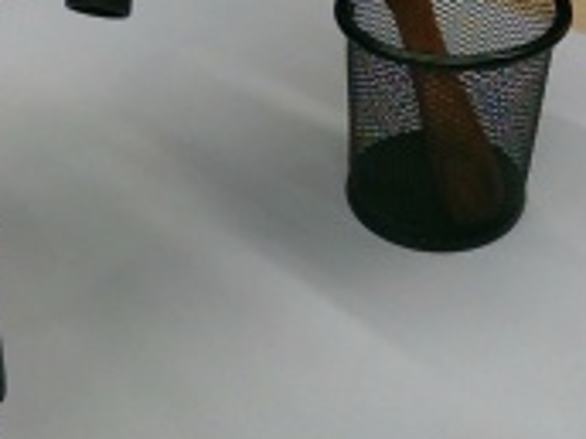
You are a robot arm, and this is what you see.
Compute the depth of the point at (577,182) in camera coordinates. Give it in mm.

The depth is 349 mm.

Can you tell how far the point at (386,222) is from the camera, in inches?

The point at (386,222) sits about 12.7 in away.

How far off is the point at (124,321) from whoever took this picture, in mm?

Roughly 303 mm.

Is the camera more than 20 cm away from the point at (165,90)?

yes

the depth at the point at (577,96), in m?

That's 0.400 m.

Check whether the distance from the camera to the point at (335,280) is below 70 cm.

yes

